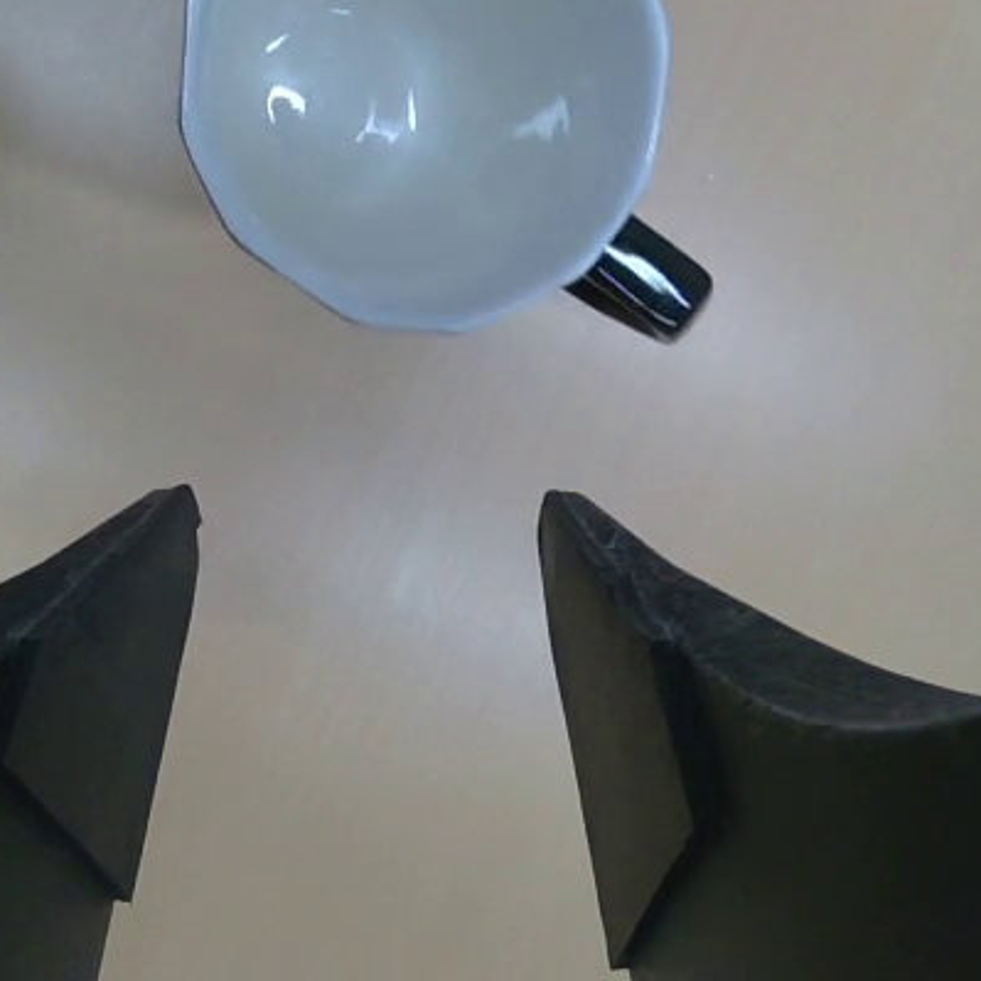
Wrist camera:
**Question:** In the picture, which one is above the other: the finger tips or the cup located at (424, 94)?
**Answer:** In the picture, the cup located at (424, 94) is above the finger tips.

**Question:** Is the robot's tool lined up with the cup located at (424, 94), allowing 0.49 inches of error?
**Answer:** nope

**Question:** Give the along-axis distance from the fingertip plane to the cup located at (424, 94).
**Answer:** 14.9 centimetres along the approach axis.

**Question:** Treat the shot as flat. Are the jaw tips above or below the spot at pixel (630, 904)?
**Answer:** The jaw tips appear above the spot at pixel (630, 904) in the shot.

